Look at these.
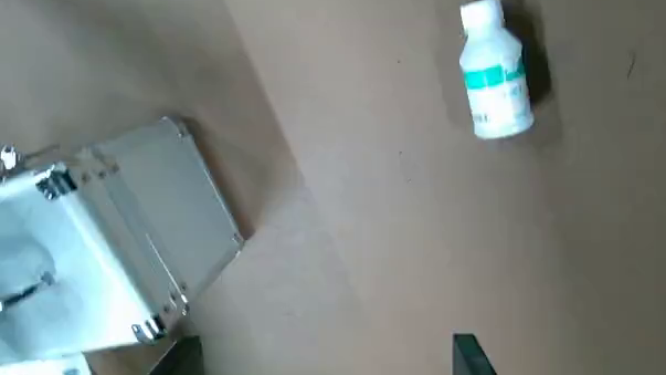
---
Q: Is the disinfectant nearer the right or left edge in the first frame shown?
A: right
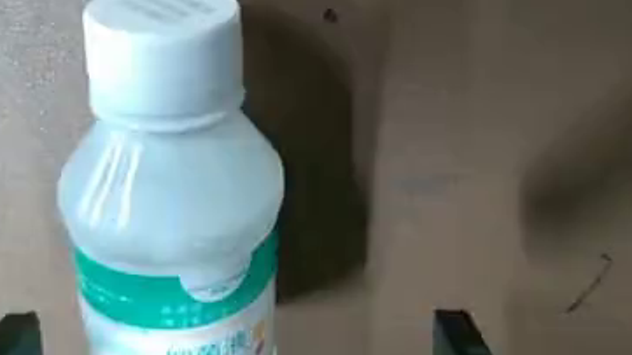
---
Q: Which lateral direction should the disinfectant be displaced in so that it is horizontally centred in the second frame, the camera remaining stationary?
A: right
